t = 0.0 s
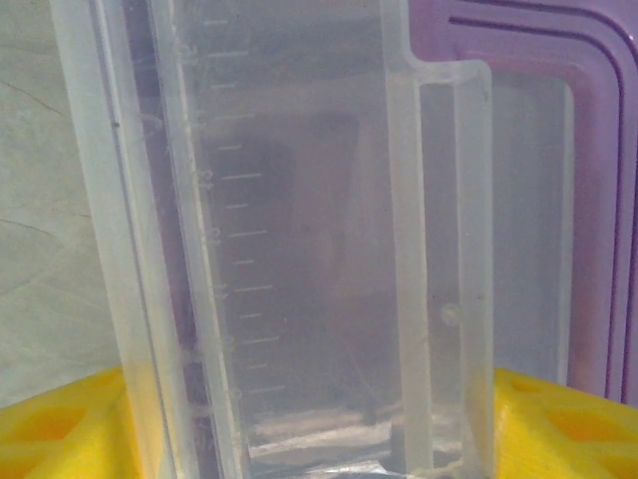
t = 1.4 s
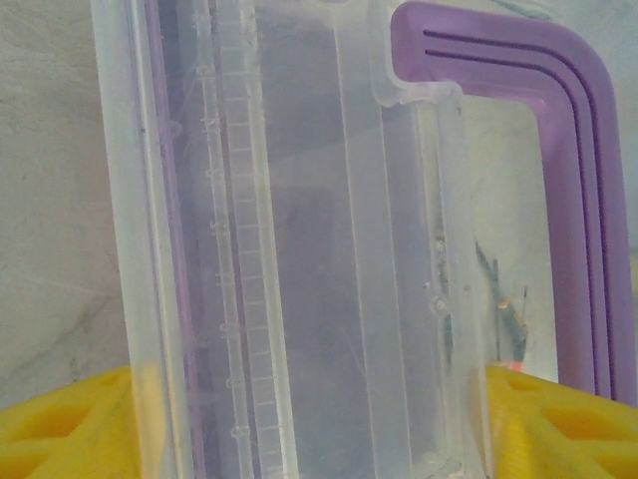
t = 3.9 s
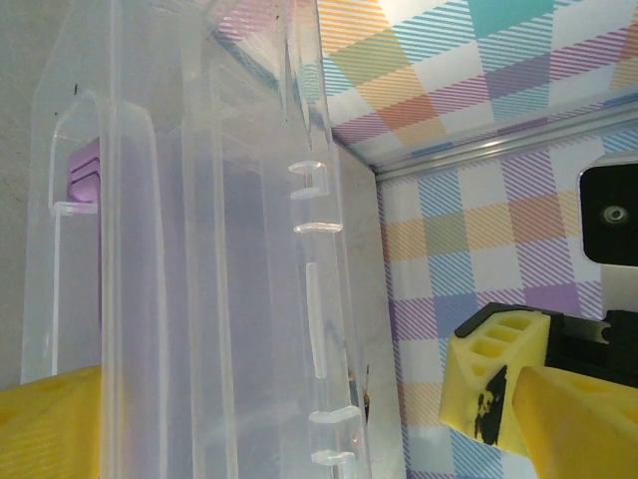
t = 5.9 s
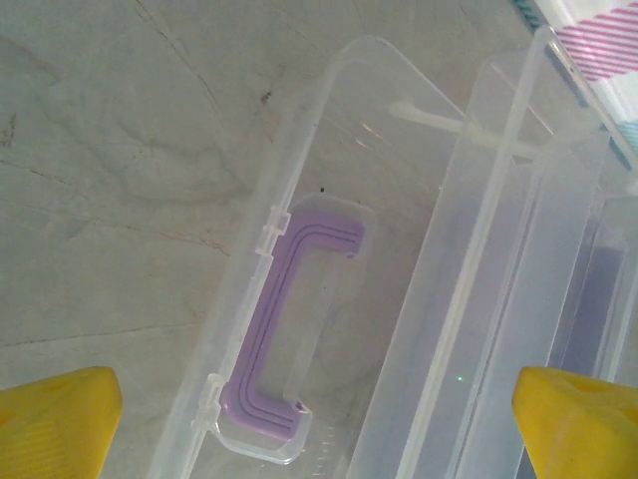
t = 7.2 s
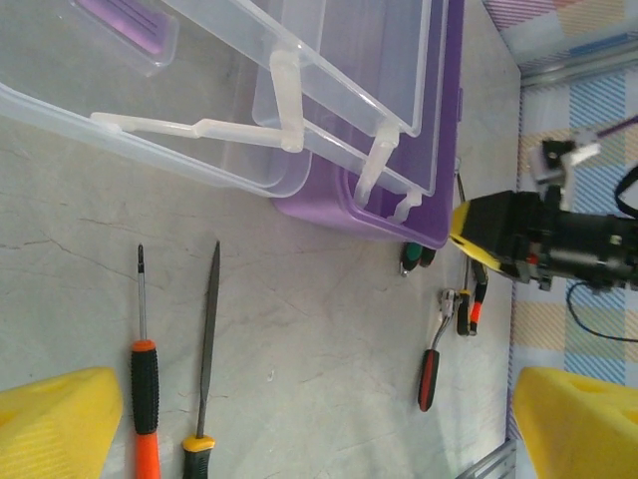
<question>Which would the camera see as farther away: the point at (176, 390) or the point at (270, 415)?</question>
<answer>point at (270, 415)</answer>
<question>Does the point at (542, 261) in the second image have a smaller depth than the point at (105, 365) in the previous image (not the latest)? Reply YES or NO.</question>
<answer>NO</answer>
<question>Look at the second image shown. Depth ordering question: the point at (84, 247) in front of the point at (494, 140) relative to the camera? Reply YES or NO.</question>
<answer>YES</answer>
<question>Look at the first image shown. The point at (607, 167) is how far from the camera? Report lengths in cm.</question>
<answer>24.3</answer>
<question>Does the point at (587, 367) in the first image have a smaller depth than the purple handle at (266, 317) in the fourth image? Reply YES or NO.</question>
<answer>NO</answer>
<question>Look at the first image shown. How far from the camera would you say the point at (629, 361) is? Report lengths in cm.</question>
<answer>26.4</answer>
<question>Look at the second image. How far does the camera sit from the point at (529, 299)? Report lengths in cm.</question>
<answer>52.5</answer>
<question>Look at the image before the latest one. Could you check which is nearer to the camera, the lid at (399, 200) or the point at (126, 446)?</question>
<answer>point at (126, 446)</answer>
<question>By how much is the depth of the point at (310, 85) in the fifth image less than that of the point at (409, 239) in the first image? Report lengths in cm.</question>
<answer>7.5</answer>
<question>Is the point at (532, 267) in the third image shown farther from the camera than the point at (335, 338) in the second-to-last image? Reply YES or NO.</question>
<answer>YES</answer>
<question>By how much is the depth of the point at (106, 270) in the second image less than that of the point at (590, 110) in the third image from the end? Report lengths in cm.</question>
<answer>53.0</answer>
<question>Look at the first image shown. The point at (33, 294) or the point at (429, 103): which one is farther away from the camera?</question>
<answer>point at (429, 103)</answer>
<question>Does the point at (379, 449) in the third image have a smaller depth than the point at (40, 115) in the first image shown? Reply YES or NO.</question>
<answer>NO</answer>
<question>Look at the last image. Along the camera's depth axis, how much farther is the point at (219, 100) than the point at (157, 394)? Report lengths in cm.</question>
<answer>4.0</answer>
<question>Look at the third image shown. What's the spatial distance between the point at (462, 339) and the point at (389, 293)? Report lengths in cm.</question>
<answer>75.5</answer>
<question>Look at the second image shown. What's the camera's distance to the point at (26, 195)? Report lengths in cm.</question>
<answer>16.4</answer>
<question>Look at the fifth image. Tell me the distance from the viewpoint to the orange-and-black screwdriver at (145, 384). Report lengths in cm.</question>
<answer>19.8</answer>
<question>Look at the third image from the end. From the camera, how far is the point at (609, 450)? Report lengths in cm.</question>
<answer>6.5</answer>
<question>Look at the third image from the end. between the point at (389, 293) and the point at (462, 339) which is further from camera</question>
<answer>point at (389, 293)</answer>
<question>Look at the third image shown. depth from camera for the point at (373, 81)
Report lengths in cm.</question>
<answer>57.6</answer>
